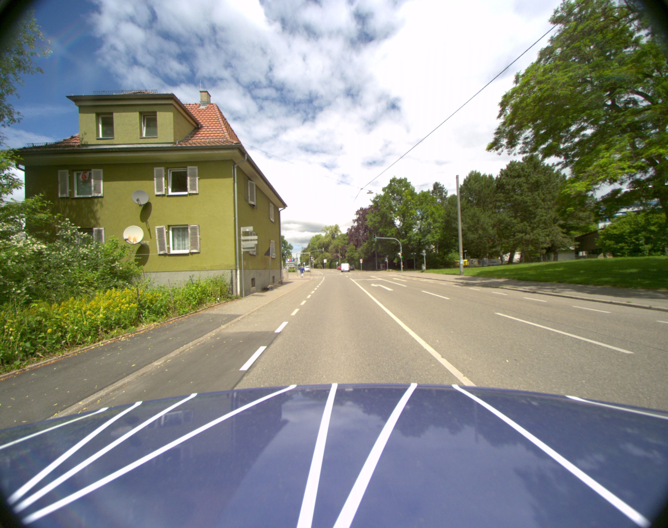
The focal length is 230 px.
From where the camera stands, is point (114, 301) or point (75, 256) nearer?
point (114, 301)

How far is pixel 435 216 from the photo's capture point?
43.3 meters

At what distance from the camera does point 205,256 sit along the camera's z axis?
10847mm

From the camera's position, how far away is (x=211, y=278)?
10816 mm

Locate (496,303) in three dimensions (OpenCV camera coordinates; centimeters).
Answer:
(635, 144, 922)

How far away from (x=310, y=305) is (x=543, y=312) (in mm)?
7976

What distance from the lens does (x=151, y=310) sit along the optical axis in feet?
21.4

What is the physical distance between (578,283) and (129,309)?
19.1 meters

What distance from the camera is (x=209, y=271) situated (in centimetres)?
1082

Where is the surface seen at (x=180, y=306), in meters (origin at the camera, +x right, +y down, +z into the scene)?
(-5.09, 1.33, 7.74)

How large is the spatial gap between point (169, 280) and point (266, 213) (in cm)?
734

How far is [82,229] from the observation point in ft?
35.4

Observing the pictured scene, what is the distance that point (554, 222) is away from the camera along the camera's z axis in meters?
40.6

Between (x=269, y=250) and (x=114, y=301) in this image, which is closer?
(x=114, y=301)

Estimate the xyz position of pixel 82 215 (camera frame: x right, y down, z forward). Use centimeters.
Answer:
(-1174, -235, 1088)

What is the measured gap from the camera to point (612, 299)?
28.9ft

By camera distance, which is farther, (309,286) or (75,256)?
(309,286)

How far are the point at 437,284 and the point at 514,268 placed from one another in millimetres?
12315

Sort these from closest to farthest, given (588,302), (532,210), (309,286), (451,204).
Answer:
1. (588,302)
2. (309,286)
3. (532,210)
4. (451,204)

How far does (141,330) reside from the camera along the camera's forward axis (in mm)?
5943

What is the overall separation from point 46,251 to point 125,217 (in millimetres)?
4719

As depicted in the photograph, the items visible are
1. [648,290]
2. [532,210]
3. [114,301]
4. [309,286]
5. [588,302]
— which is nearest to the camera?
[114,301]

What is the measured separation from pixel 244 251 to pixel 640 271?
23416 millimetres
